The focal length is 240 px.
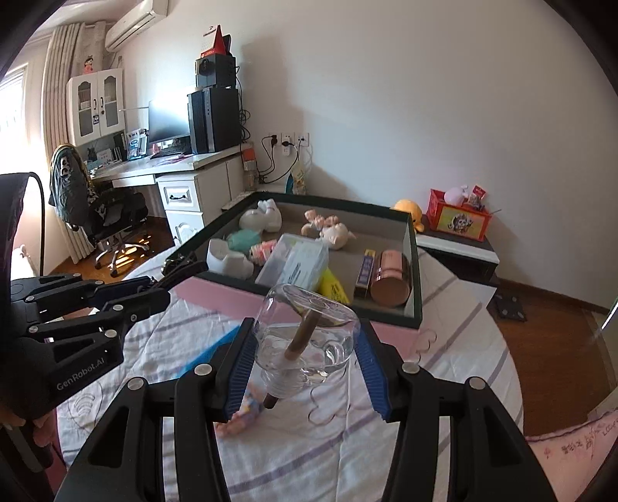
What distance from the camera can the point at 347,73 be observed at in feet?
3.16

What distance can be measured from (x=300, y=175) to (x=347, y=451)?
131.3 centimetres

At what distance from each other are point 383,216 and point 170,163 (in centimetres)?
114.9

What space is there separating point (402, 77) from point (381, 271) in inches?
49.39

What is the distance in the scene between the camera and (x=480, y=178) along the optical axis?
1032mm

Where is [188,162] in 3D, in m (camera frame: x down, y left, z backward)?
(-0.485, 0.553, -0.964)

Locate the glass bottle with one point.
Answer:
(309, 332)

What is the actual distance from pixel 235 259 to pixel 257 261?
1.90 inches

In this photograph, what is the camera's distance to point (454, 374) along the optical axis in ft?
0.60

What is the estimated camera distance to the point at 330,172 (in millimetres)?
1328

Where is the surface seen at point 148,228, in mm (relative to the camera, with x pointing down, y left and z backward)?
(-373, 1589, -2034)

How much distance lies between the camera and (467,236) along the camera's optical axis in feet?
3.44

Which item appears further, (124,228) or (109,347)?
(124,228)

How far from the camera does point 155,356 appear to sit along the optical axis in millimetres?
203

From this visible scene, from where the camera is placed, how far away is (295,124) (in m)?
1.22

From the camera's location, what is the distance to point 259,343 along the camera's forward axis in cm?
10.8

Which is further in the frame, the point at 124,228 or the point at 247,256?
the point at 124,228
